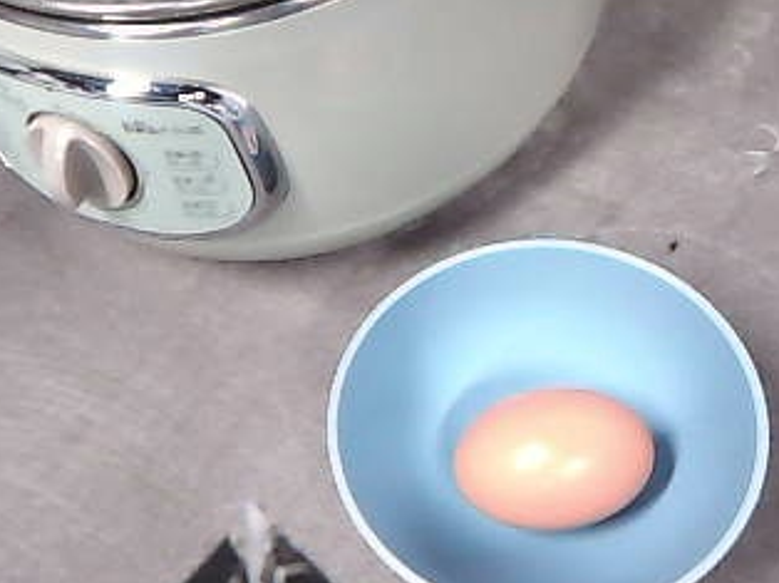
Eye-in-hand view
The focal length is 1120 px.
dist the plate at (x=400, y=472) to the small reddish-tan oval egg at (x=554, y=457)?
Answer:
~4.8 cm.
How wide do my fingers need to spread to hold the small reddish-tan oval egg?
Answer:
~5.9 cm.
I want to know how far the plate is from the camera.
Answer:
~35.3 cm.
